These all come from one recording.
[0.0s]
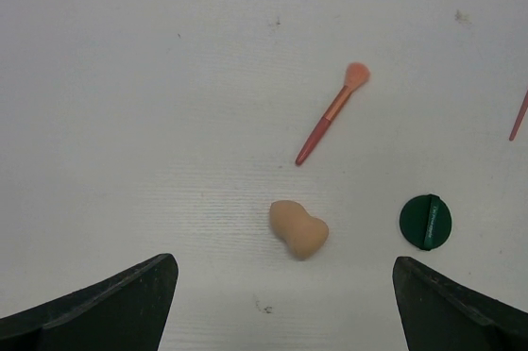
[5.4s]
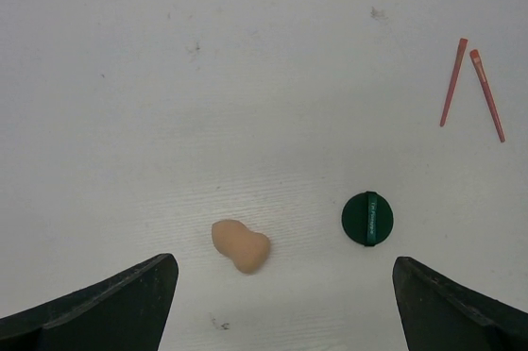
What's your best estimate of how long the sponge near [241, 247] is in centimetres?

Roughly 5.6 centimeters

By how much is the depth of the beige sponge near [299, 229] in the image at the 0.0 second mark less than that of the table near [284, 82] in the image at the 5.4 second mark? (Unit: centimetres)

6.4 centimeters

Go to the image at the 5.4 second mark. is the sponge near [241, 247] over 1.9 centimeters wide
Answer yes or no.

Yes

